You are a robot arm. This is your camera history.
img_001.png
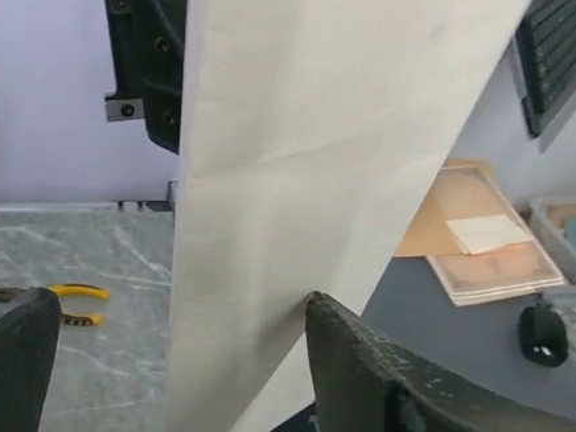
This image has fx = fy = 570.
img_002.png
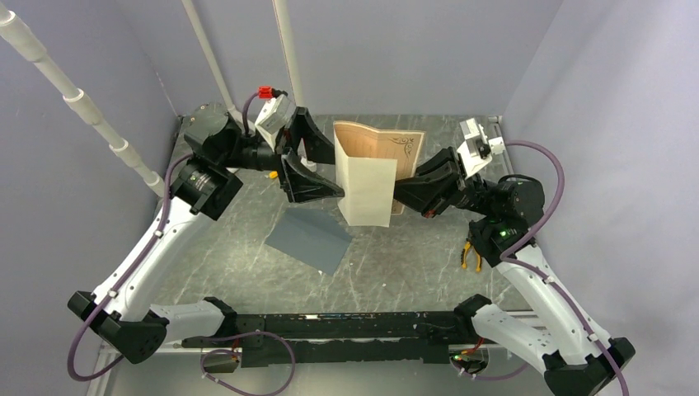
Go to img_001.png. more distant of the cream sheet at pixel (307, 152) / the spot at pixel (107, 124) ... The spot at pixel (107, 124)
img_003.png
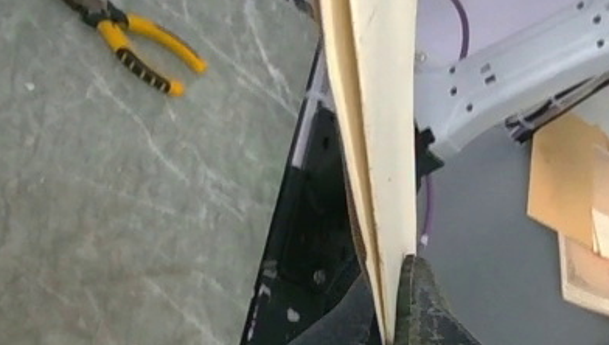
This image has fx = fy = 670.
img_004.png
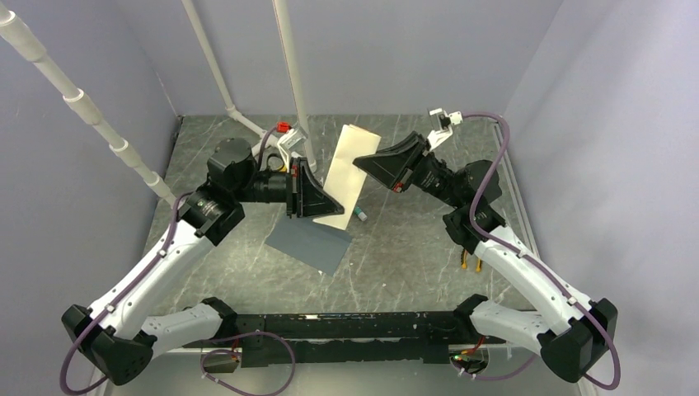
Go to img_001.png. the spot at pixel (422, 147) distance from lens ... 5.6 inches
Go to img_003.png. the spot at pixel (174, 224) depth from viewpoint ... 21.9 inches
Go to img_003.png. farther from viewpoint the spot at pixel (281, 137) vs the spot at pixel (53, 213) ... The spot at pixel (281, 137)
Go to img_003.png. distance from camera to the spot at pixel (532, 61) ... 19.2 inches
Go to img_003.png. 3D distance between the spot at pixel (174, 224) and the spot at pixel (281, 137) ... 5.9 inches
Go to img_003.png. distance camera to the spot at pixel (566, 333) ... 29.0 inches
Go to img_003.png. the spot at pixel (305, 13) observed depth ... 30.5 inches
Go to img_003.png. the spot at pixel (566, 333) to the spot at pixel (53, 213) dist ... 21.7 inches
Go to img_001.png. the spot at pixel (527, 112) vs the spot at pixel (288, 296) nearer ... The spot at pixel (288, 296)
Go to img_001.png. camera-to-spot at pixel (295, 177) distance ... 4.9 inches
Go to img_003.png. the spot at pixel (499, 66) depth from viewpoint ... 19.7 inches
